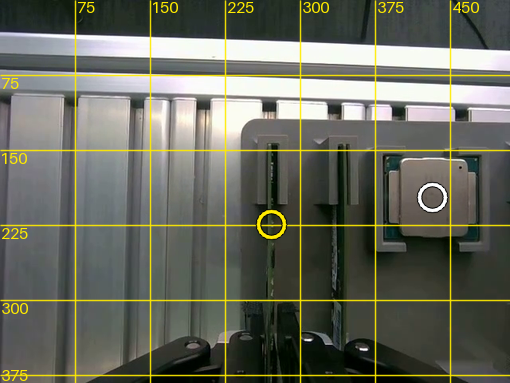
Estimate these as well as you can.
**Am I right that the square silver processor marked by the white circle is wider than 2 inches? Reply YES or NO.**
NO

